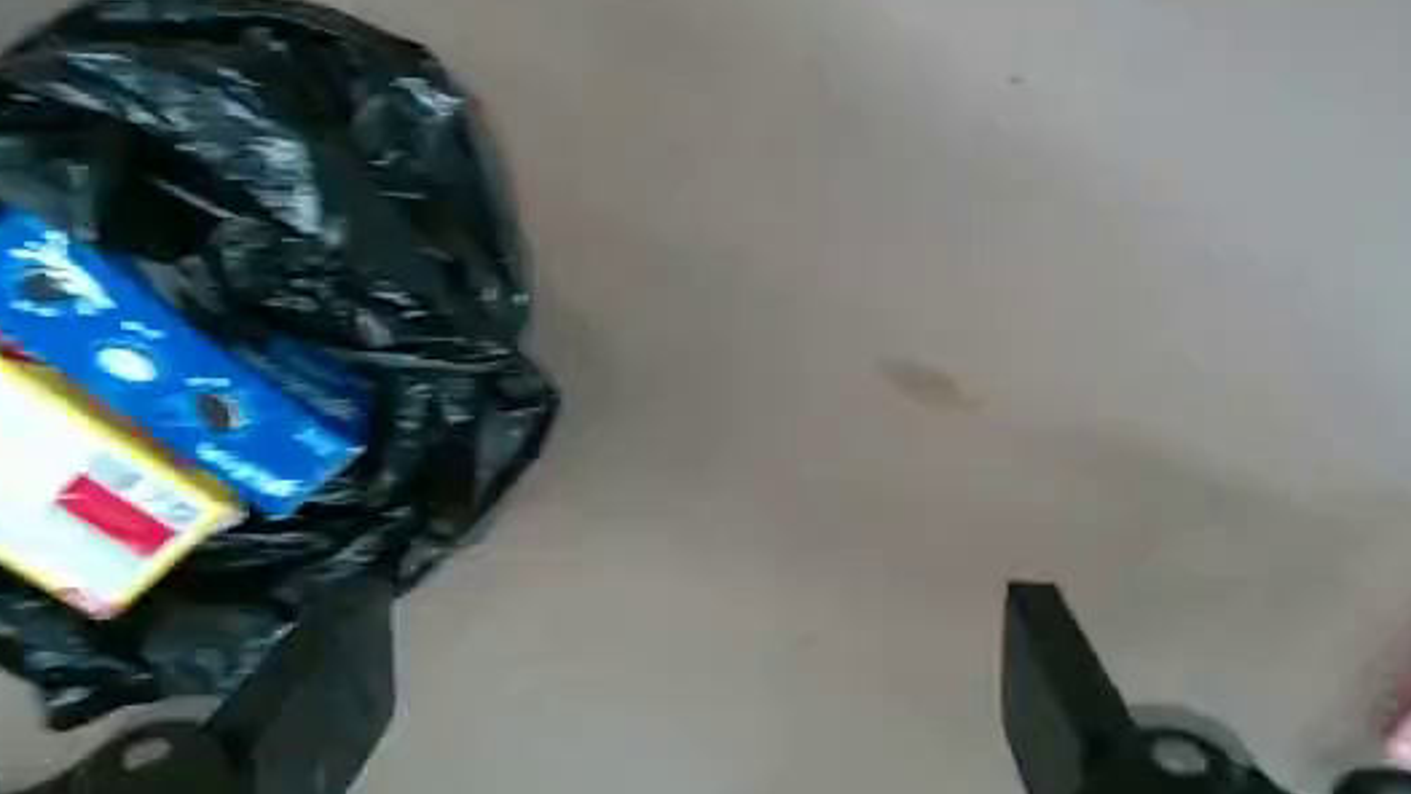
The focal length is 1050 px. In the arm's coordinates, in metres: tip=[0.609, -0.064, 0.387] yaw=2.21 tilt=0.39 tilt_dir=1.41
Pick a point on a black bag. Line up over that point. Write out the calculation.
Black bag: pixel (285, 162)
Where the gripper would land: (530, 58)
Offset right in the picture ≈ -0.100 m
Offset up in the picture ≈ -0.014 m
Picture right, in the arm's axes = (cos(yaw), sin(yaw)) = (cos(2.21), sin(2.21)) = (-0.597, 0.803)
Picture up, in the arm's axes = (-sin(yaw), cos(yaw)) = (-0.803, -0.597)
Move = offset right × picture right + offset up × picture up = -0.100 × (-0.597, 0.803) + (-0.014) × (-0.803, -0.597) = (0.071, -0.072) m
Goal = tip + move = (0.609, -0.064) + (0.071, -0.072) = (0.680, -0.136) m
Distance to move = √(0.071² + (-0.072)²) = 0.101 m
Lined up before moving (within 0.02 m)? 0.101 ≥ 0.02, so no
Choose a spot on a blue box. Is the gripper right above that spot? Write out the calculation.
Blue box: pixel (266, 417)
Where the gripper would land: (530, 58)
Offset right in the picture ≈ -0.137 m
Offset up in the picture ≈ -0.147 m
Picture right, in the arm's axes = (cos(yaw), sin(yaw)) = (cos(2.21), sin(2.21)) = (-0.597, 0.803)
Picture up, in the arm's axes = (-sin(yaw), cos(yaw)) = (-0.803, -0.597)
Move = offset right × picture right + offset up × picture up = -0.137 × (-0.597, 0.803) + (-0.147) × (-0.803, -0.597) = (0.200, -0.022) m
Goal = tip + move = (0.609, -0.064) + (0.200, -0.022) = (0.809, -0.086) m
Distance to move = √(0.200² + (-0.022)²) = 0.201 m
Lined up (within 0.02 m)? 0.201 ≥ 0.02, so no
